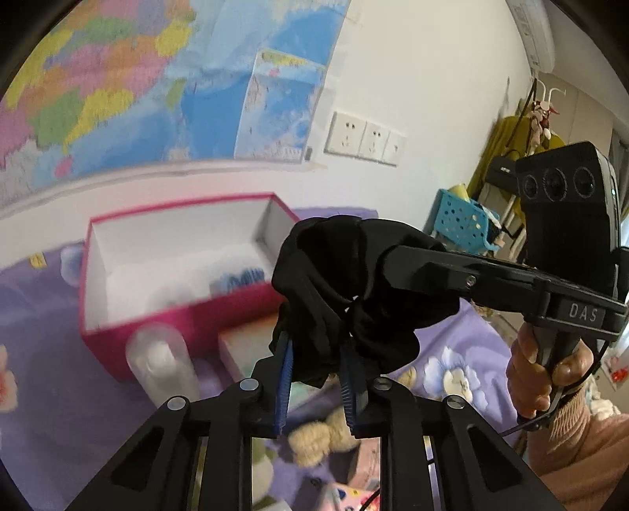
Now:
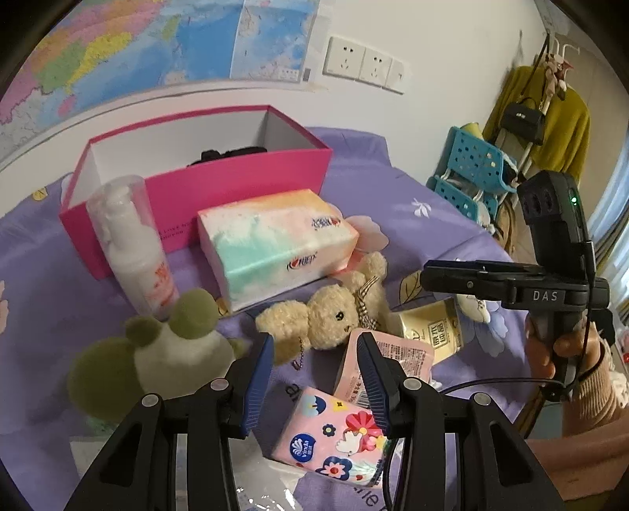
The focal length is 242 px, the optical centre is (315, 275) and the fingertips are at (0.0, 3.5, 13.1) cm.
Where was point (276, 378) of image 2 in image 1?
[303, 474]
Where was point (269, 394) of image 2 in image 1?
[298, 487]
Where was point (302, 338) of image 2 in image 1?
[325, 450]
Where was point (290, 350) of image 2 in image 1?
[316, 458]
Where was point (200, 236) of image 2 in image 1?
[219, 349]
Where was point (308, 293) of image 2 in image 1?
[325, 407]
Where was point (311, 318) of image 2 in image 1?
[332, 435]
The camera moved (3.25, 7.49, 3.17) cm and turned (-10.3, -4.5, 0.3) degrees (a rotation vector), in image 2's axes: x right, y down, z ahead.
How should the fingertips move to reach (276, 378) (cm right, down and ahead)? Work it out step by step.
Match in image 1: (303, 474)
Lens distortion: large, but it has little effect on this depth
Corrected for the turn = (303, 474) rotated by (10.3, 4.5, -0.3) degrees = (323, 410)
Shift in x = 323 − 276 = 47 px
Pixels from centre = 323 − 315 = 8 px
Depth = (focal length × move right − pixels from centre × move ahead) ÷ shift = (242 × 3.25 − 8 × 3.17) ÷ 47 = (786.5 − 25.36) ÷ 47 = 761.14 ÷ 47 = 16.2 cm
Right of the camera ≈ -2.8 cm
Down from the camera ≈ 7.4 cm
Offset = (right, down, depth) − fingertips = (-2.8, 7.4, 16.2) − (0.0, 3.5, 13.1) = (-2.8, 3.9, 3.1) cm
Would the fingertips close on that exact spot? no
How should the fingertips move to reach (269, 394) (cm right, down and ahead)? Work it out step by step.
Match in image 1: (298, 487)
Lens distortion: large, but it has little effect on this depth
Corrected for the turn = (298, 487) rotated by (10.3, 4.5, -0.3) degrees = (319, 420)
Shift in x = 319 − 269 = 50 px
Pixels from centre = 319 − 315 = 4 px
Depth = (focal length × move right − pixels from centre × move ahead) ÷ shift = (242 × 3.25 − 4 × 3.17) ÷ 50 = (786.5 − 12.68) ÷ 50 = 773.82 ÷ 50 = 15.5 cm
Right of the camera ≈ -3.3 cm
Down from the camera ≈ 8.5 cm
Offset = (right, down, depth) − fingertips = (-3.3, 8.5, 15.5) − (0.0, 3.5, 13.1) = (-3.3, 5.0, 2.4) cm
Would the fingertips close on that exact spot? no
